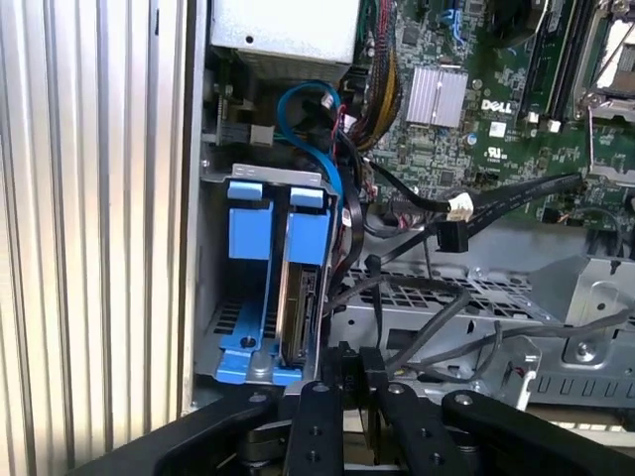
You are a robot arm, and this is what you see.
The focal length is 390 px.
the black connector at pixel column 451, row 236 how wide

1.4 cm.

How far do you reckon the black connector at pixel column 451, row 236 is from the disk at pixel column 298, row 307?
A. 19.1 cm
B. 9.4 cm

B

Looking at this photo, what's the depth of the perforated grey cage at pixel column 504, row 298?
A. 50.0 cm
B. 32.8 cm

B

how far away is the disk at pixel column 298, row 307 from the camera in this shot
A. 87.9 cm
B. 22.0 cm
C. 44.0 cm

B

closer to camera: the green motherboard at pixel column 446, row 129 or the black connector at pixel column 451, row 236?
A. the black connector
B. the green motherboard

A

